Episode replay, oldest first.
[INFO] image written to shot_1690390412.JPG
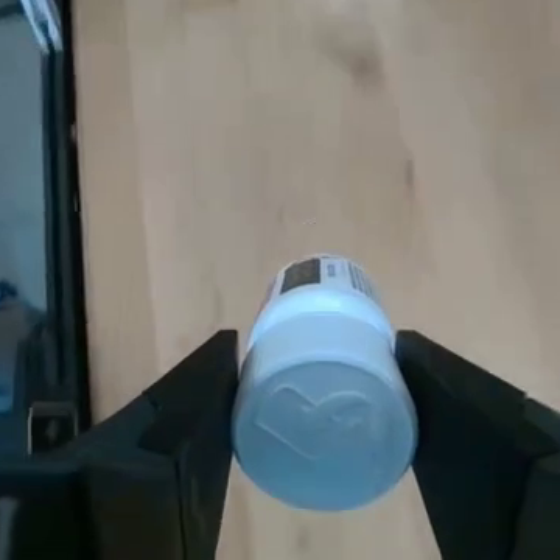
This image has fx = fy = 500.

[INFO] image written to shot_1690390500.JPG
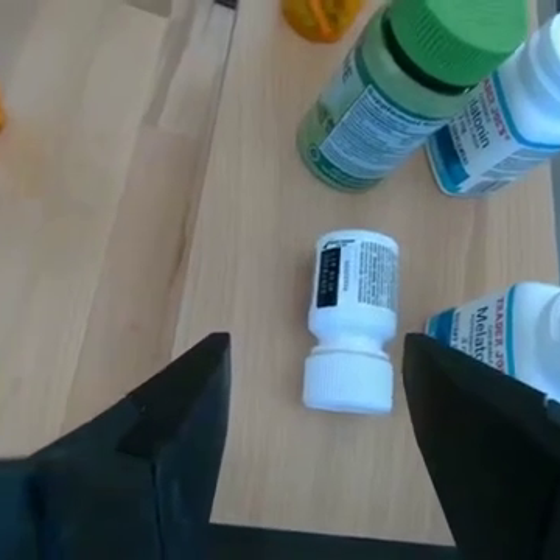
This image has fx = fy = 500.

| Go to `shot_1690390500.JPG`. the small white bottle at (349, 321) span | 2.6 inches |
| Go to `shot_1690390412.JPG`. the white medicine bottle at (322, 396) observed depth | 3.2 inches |
